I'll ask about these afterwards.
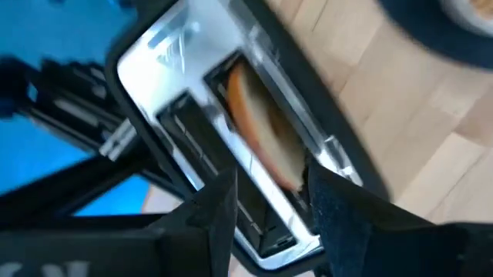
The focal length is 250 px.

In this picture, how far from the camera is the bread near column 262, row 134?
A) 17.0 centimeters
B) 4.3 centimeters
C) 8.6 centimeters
A
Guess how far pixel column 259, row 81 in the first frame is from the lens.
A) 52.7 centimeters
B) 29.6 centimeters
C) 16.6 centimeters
C
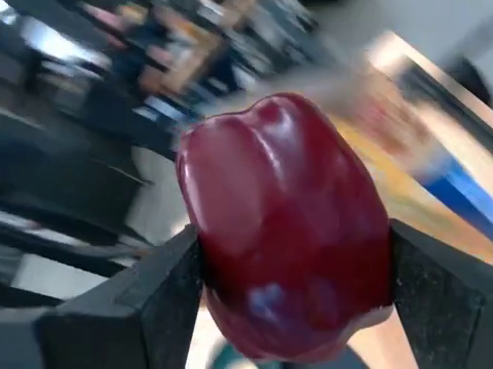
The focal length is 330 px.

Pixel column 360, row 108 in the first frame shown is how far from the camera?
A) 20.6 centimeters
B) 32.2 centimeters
B
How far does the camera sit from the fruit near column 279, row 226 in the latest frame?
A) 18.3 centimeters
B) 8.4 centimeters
B
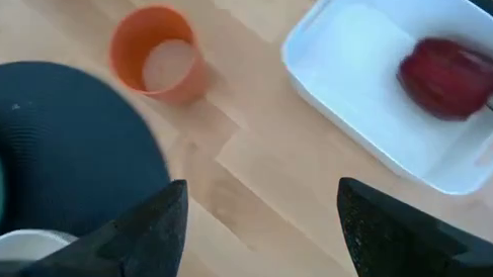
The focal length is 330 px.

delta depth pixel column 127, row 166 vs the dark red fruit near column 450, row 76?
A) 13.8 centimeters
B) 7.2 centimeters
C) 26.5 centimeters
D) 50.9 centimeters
B
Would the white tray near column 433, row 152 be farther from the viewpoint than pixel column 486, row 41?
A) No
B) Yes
B
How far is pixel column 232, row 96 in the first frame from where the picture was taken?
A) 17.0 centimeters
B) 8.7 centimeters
A
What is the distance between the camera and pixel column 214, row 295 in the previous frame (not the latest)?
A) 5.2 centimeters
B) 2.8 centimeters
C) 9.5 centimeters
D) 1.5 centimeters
C
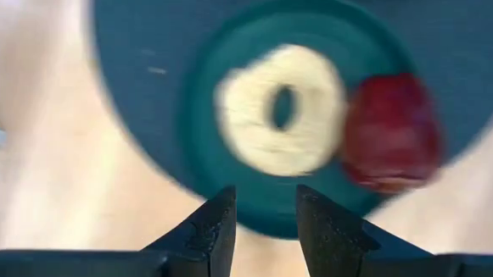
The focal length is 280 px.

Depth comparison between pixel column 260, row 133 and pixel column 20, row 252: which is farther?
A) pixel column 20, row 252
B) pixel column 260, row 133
B
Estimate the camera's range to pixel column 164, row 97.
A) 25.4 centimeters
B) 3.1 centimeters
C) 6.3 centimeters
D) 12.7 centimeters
A
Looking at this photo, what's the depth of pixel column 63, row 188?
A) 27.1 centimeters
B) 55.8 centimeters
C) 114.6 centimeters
A
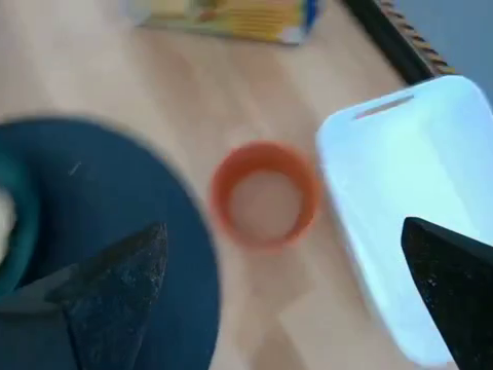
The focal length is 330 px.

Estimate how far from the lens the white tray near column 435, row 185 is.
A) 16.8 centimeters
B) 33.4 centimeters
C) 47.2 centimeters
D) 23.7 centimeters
B
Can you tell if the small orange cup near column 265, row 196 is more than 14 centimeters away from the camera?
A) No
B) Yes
B
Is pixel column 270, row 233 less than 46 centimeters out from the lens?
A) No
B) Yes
B
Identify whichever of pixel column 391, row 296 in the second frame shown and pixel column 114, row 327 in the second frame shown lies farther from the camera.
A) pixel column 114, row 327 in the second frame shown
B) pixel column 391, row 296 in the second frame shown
B
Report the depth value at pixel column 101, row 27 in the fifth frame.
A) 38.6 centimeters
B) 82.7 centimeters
A
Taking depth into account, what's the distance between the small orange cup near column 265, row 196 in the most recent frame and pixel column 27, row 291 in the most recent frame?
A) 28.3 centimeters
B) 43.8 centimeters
A
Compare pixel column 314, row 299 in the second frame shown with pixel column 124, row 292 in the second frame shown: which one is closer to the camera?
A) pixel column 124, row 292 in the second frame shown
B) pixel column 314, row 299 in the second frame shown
A
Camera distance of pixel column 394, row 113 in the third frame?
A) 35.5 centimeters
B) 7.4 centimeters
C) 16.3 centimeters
A
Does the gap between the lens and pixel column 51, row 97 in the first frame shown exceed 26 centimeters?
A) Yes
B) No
A
